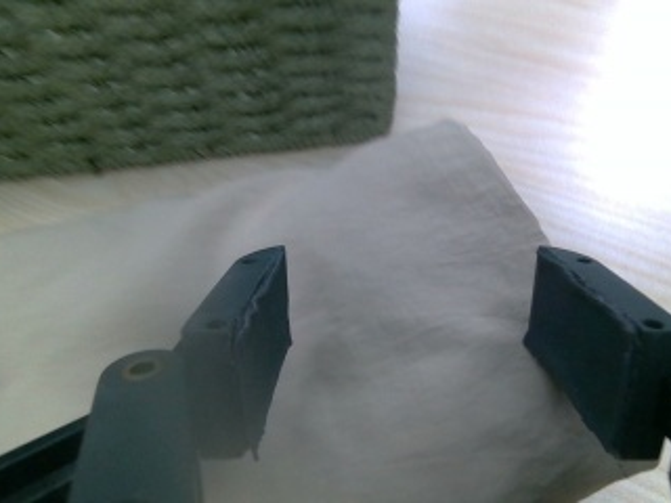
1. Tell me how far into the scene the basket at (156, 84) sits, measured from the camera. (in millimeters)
180 millimeters
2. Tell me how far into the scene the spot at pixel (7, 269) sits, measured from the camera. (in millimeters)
185 millimeters
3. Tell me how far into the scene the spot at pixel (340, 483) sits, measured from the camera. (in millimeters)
95 millimeters
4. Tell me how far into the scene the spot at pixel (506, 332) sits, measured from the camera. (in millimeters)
116 millimeters
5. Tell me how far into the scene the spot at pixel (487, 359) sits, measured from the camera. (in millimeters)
109 millimeters
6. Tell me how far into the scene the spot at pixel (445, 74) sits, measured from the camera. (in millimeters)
242 millimeters
